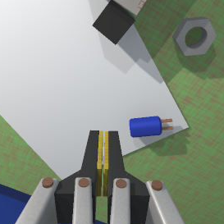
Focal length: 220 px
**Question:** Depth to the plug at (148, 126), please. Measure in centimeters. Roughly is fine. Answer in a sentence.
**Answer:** From the lens, the plug at (148, 126) is about 30 cm away.

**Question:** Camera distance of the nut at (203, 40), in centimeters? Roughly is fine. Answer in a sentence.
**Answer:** From the viewpoint of this photo, the nut at (203, 40) is 25 cm away.

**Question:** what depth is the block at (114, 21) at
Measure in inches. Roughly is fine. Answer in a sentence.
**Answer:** The range from the camera to the block at (114, 21) is 9 in.

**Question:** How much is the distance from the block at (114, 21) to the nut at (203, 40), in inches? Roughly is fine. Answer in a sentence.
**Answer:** Between the block at (114, 21) and the nut at (203, 40), the distance is 4 in.

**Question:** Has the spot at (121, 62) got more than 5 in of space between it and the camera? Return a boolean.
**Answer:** True

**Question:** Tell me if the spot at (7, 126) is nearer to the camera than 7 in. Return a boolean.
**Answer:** False

